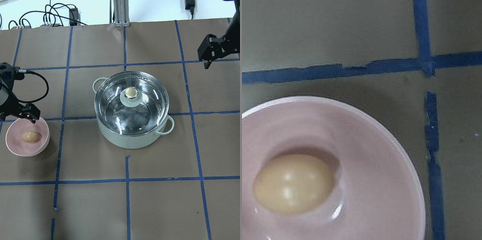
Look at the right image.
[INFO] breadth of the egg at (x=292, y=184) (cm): 5.8
